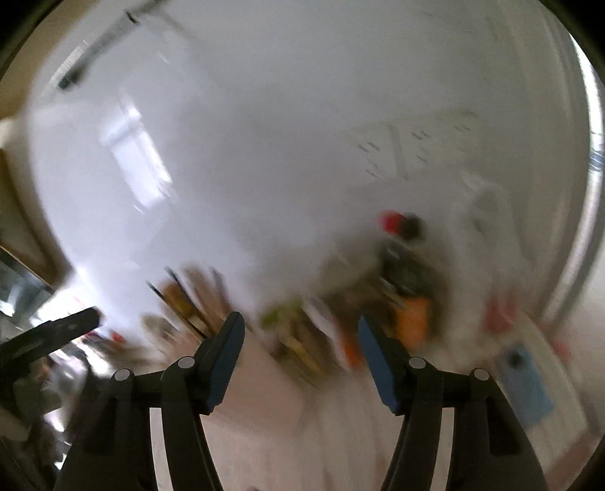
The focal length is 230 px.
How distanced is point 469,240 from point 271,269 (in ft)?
0.931

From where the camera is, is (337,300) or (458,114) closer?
(458,114)

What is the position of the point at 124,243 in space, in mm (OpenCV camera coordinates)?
(-306, -24, 314)

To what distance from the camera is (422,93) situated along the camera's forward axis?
0.707 feet

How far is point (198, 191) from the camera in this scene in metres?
0.282

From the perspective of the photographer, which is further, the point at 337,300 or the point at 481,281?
the point at 337,300

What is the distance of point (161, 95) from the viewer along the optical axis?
0.653 feet

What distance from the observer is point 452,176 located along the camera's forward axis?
0.281m

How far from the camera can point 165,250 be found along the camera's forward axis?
1.077ft

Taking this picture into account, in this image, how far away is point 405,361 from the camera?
0.242ft

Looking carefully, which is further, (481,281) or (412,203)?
(412,203)

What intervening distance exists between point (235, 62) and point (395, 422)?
0.538 metres

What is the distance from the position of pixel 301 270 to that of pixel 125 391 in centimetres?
31.8

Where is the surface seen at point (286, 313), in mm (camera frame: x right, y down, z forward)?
(-26, 88, 357)

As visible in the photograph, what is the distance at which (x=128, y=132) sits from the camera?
218mm

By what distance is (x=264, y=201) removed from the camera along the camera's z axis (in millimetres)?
299

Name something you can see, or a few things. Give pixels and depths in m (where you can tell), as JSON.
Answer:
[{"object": "blue phone", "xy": [526, 382]}, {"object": "chopsticks", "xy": [180, 286], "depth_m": 0.348}]

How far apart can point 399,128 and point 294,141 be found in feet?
0.460
